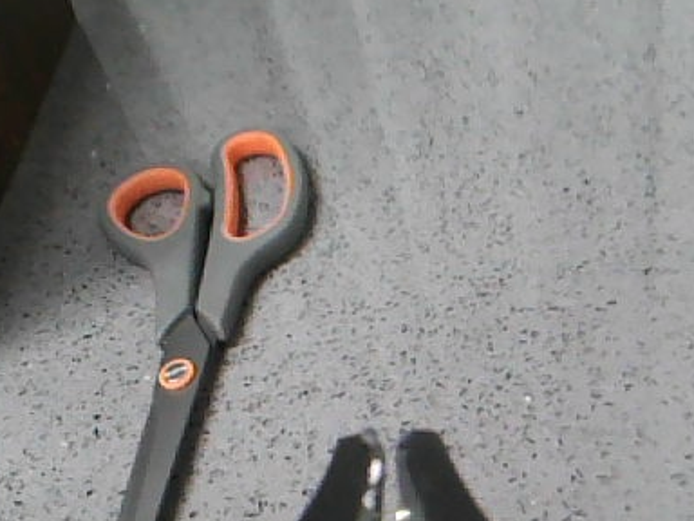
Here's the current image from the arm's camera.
Point to the scissors.
(205, 315)
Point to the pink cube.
No pink cube in this image
Seen from the camera, which is farther off, the tabletop @ (617, 295) or the spot at (165, 143)?
The spot at (165, 143)
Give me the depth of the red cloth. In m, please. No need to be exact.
Can't see any red cloth
